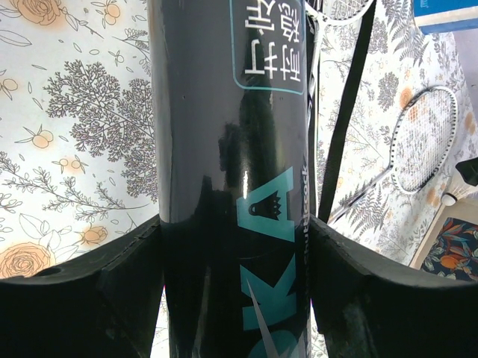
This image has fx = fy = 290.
(1) Is the black tube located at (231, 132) at a distance of less than 3 centimeters from the tips of the gripper fingers?
A) Yes
B) No
Solution: B
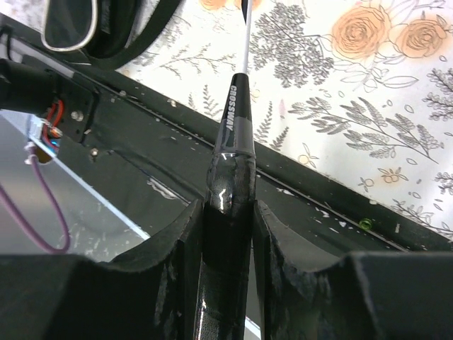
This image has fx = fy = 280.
(2) Is the black strap located at (163, 20) at a distance of less than 50 centimeters from the tips of the gripper fingers?
A) Yes
B) No
Solution: A
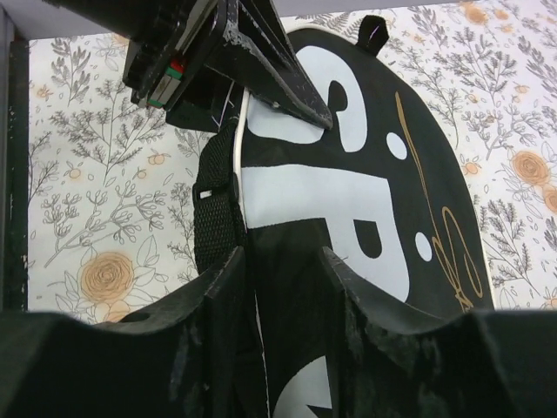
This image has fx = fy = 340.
(3) Is the black strap located at (219, 230) at a distance of less than 1.2 centimeters from the tips of the gripper fingers?
A) Yes
B) No
Solution: B
